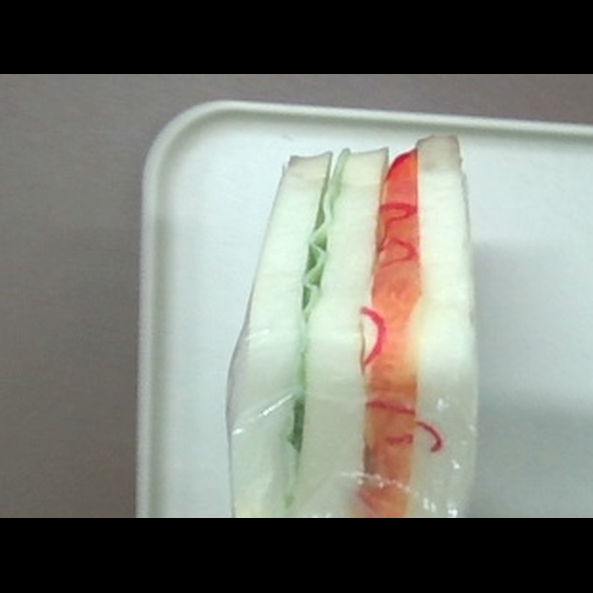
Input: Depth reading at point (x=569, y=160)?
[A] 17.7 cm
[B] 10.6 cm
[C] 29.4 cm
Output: C
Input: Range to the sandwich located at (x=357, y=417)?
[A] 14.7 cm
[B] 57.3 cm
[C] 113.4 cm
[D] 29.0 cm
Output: A
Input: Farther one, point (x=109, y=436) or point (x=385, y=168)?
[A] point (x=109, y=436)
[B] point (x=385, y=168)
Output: A
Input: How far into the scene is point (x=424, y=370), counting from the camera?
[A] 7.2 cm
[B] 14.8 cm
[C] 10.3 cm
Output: B
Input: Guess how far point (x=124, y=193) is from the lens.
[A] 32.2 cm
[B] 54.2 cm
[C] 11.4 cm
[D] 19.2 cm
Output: A
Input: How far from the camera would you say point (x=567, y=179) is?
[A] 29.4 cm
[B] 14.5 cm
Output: A
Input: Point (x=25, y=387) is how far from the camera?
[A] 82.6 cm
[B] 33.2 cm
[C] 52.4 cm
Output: B
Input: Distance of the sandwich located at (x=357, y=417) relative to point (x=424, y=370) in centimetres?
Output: 1.7 cm
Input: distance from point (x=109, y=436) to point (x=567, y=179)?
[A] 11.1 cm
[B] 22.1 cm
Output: B
